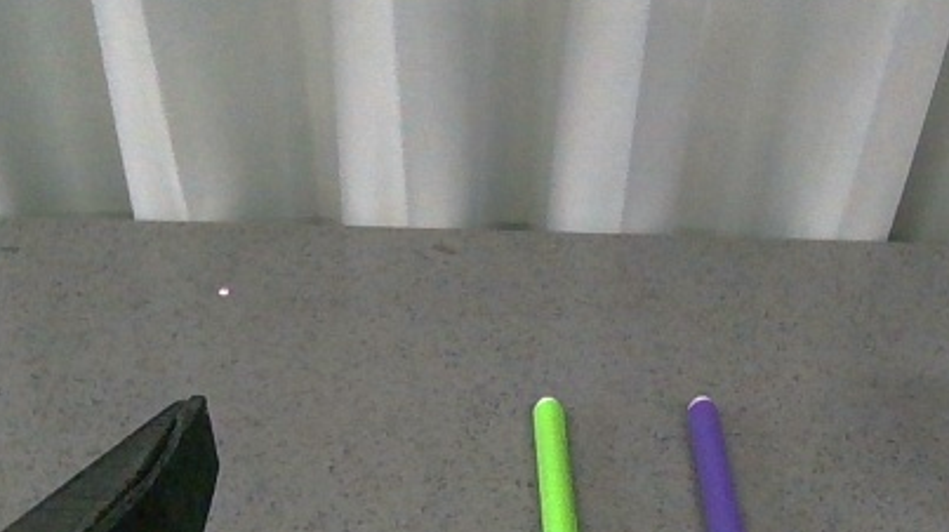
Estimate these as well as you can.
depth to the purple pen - 17.4 inches
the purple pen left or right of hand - Right
